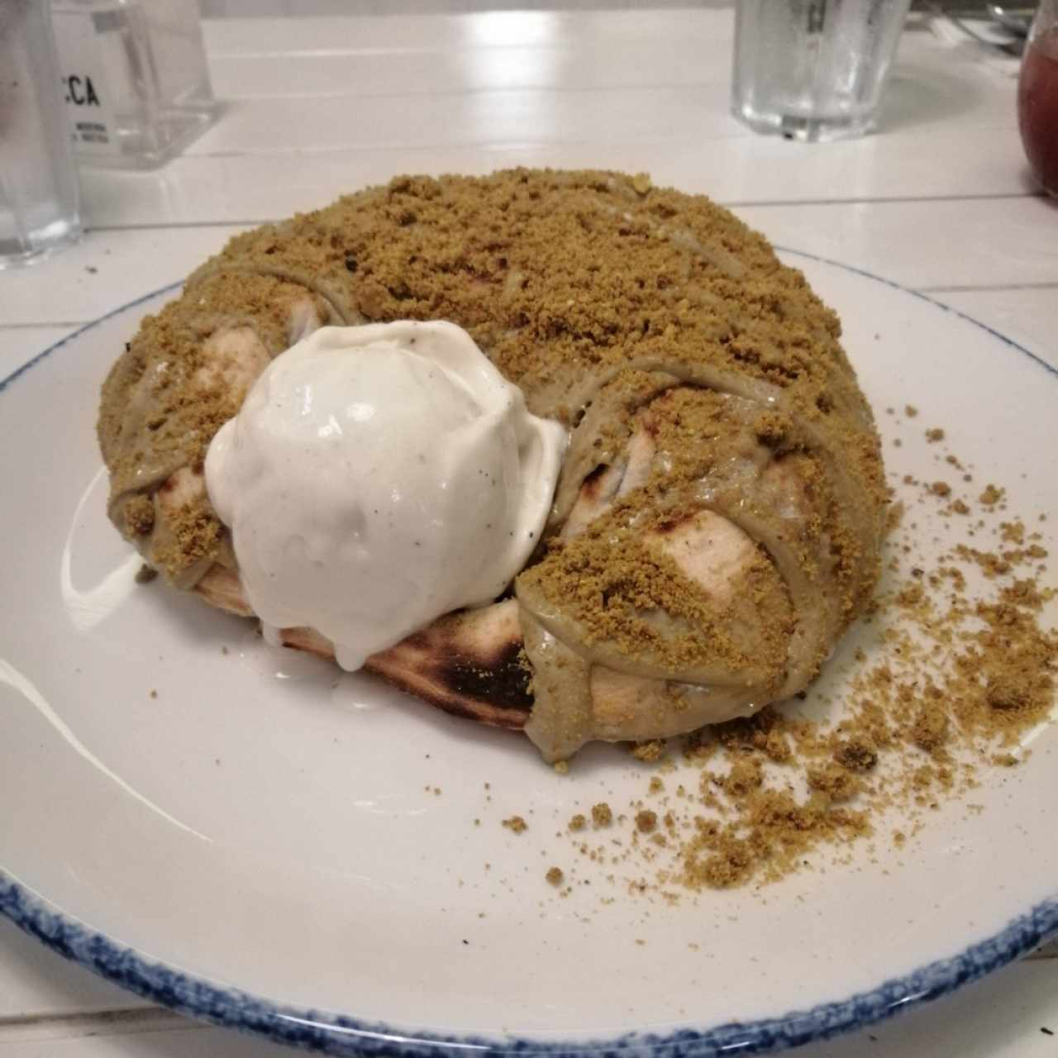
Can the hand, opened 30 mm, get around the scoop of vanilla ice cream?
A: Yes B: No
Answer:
B
